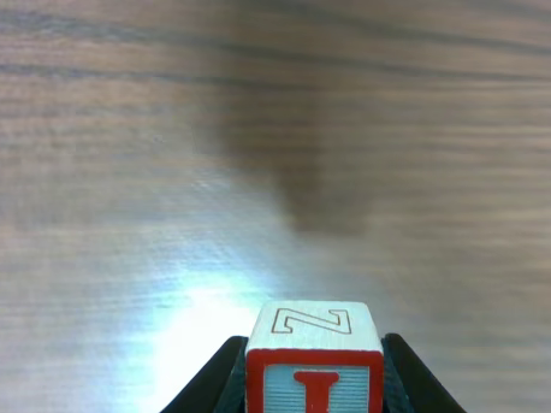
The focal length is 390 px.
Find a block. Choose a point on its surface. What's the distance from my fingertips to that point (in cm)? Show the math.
Where the fingertips would meet: at (306, 355), depth ≈ 9.5 cm
Block: at (313, 350), depth ≈ 8.1 cm
Ahead = object depth - fingertip depth = 8.1 - 9.5 = -1.4 cm
Right of the fingertips ≈ 0.2 cm
Down from the fingertips ≈ -0.6 cm
Straight-line distance = √(ahead² + right² + down²) = √((-1.4)² + 0.2² + (-0.6)²) = 1.5 cm
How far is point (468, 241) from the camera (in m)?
0.172
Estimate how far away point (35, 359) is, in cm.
16.3
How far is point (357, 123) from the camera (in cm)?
15.8
